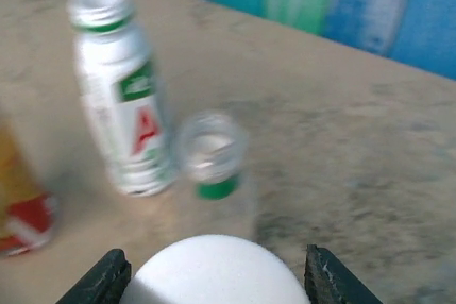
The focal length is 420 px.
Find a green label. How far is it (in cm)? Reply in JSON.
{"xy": [135, 86], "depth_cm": 31.3}
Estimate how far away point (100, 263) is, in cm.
8.4
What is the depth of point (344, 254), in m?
0.360
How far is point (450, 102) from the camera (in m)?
0.481
